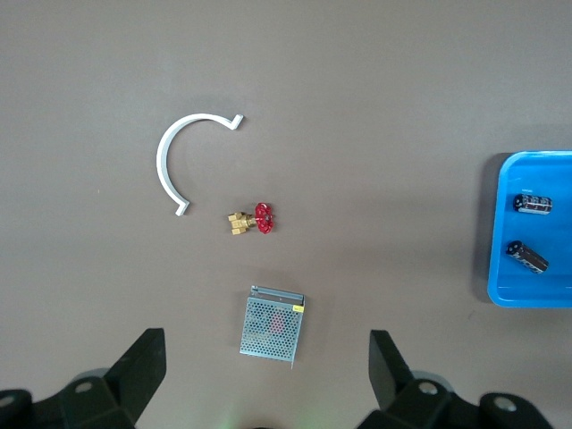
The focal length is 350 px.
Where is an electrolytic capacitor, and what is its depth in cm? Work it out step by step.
Position in the image: (517, 249)
Edge pixels: (508, 244), (545, 269)
Apparent span = sqrt((545 - 508)**2 + (269 - 244)**2) = 45 px
Actual span ~ 7.1 cm
Depth = focal length * actual span / apparent span = 350 * 7.1 / 45 = 55.2 cm
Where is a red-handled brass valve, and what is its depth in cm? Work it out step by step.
Position in the image: (241, 221)
Edge pixels: (229, 219), (273, 218)
Apparent span = sqrt((273 - 229)**2 + (219 - 218)**2) = 44 px
Actual span ~ 7.5 cm
Depth = focal length * actual span / apparent span = 350 * 7.5 / 44 = 59.7 cm
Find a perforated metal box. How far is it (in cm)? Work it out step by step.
Position in the image: (274, 312)
Edge pixels: (266, 357), (278, 291)
Apparent span = sqrt((278 - 266)**2 + (357 - 291)**2) = 67 px
Actual span ~ 12.1 cm
Depth = focal length * actual span / apparent span = 350 * 12.1 / 67 = 63.2 cm
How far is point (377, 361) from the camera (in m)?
0.136
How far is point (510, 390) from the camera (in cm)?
65.1
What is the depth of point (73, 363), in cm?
67.7
